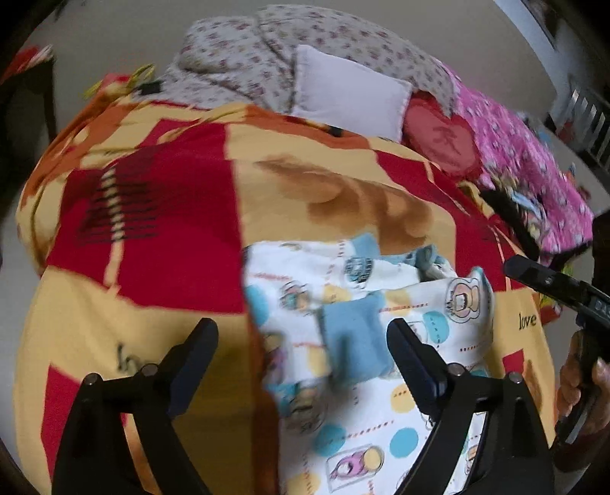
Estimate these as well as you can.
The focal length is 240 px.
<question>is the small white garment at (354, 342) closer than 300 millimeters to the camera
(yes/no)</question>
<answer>Yes</answer>
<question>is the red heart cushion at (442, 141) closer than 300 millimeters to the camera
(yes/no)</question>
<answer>No</answer>
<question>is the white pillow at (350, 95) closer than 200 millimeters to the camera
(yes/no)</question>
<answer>No</answer>
